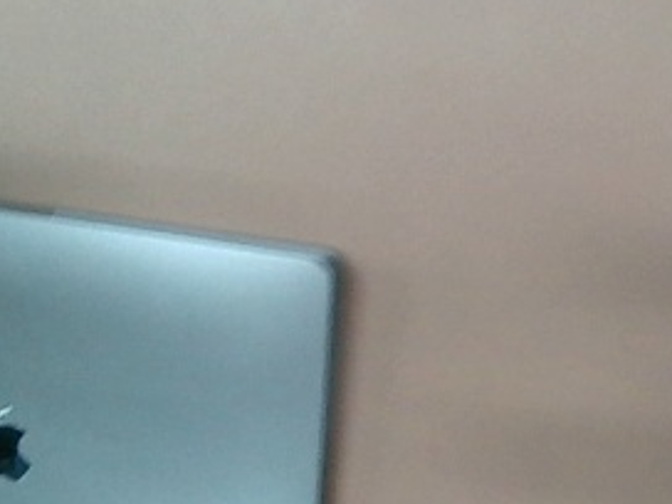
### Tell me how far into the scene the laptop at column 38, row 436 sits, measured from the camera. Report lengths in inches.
around 18 inches

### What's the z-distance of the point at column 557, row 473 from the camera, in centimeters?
around 41 centimeters

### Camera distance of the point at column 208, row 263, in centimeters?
around 42 centimeters

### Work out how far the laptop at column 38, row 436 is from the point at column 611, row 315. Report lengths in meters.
around 0.26 meters

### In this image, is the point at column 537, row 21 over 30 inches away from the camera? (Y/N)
N

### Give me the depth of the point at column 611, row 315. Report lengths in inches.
around 15 inches

